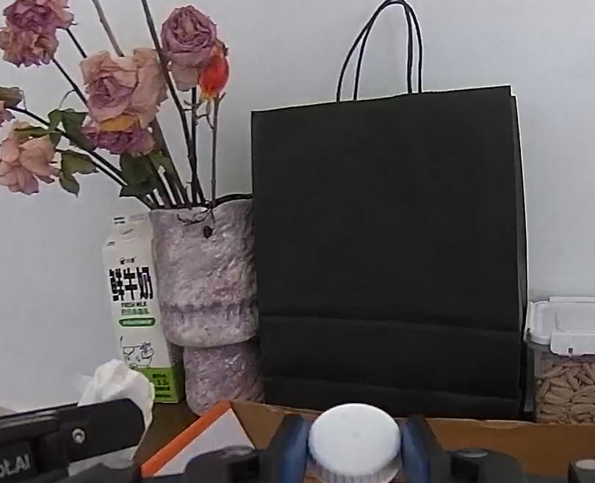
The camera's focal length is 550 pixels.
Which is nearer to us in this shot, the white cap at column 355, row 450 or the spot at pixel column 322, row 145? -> white cap at column 355, row 450
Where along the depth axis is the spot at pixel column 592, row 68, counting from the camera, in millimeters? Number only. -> 454
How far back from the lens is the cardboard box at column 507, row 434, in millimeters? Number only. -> 371
